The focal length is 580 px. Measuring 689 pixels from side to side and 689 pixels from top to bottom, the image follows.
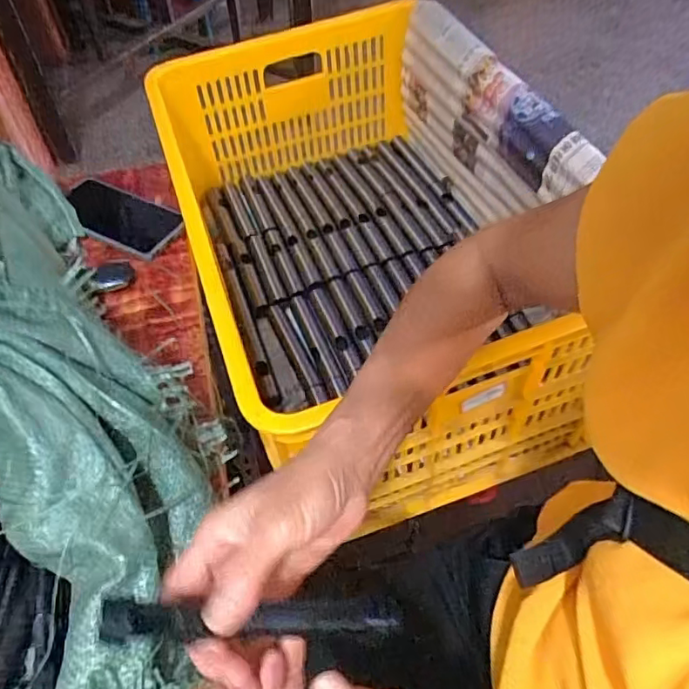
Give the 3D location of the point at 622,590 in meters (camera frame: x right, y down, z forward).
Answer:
(0.132, 0.117, 0.278)

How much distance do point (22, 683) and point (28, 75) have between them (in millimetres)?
1732

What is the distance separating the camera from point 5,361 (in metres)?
0.368

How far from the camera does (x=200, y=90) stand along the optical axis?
79.3 centimetres

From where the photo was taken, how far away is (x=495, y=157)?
2.346 ft

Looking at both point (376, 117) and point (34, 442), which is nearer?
point (34, 442)

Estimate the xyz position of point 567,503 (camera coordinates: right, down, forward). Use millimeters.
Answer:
(182, 131, 479)

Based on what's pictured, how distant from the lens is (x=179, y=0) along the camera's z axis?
226.3 cm

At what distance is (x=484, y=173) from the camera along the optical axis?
2.476 ft

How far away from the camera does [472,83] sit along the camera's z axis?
28.13 inches

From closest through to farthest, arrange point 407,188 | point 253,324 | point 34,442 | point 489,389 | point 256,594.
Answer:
point 256,594
point 34,442
point 489,389
point 253,324
point 407,188

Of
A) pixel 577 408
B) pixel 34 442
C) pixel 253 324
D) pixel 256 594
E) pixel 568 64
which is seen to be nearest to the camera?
pixel 256 594

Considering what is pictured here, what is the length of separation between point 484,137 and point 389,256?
0.187 m

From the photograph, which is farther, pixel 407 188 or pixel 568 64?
pixel 568 64

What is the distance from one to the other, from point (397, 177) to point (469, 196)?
0.387 ft

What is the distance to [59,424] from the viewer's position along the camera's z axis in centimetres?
36.2

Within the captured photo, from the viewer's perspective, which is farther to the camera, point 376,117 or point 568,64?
point 568,64

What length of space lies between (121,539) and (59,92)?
1811 mm

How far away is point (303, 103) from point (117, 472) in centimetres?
66.0

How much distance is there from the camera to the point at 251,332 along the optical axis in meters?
0.736

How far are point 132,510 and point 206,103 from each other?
641 mm

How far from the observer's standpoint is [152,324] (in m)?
0.575

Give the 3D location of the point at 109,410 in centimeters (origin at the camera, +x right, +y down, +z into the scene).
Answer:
(-16.4, 4.6, 39.4)
